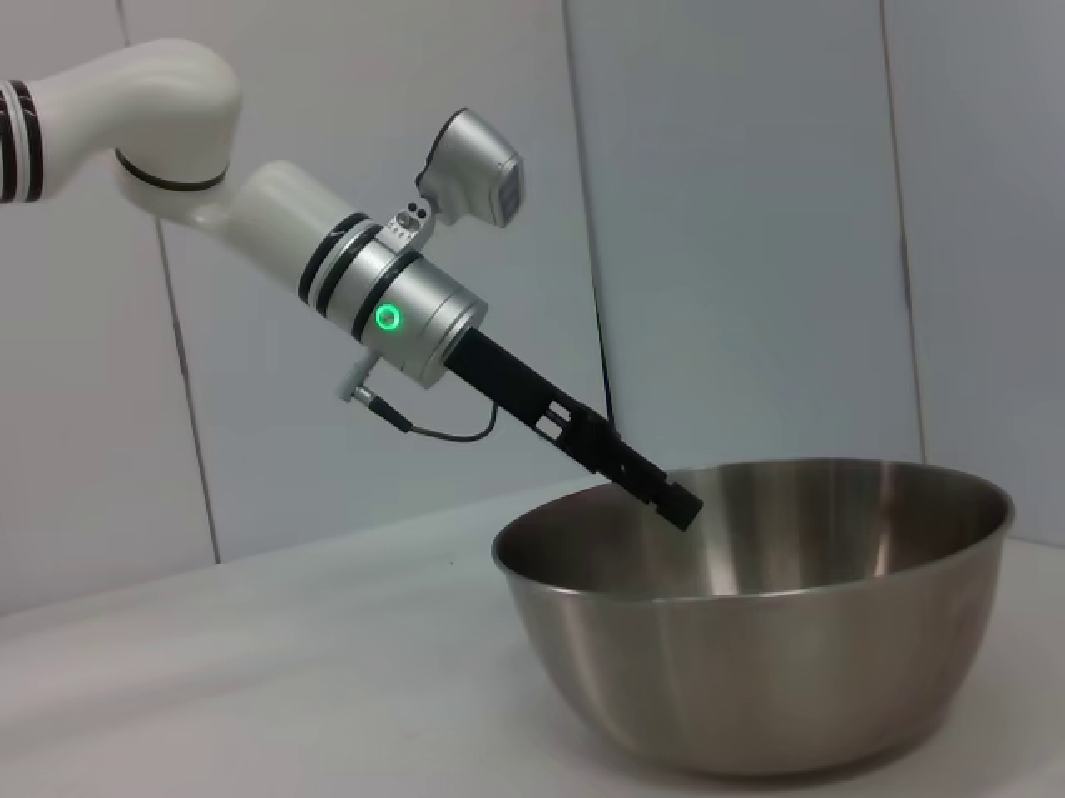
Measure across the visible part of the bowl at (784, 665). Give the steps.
Physical size: about 18.2 cm
Edges: (528, 633), (993, 604)
Size in the image = sqrt((993 - 528)^2 + (633 - 604)^2) = 466 px
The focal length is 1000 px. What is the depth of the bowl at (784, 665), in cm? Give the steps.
Depth = focal length * physical size / size in the image = 1000 * 18.2 / 466 = 39.1 cm
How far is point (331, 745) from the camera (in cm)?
47.8
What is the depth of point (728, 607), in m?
0.36
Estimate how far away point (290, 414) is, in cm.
89.3
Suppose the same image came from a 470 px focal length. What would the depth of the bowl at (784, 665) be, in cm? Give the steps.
Depth = focal length * physical size / size in the image = 470 * 18.2 / 466 = 18.4 cm
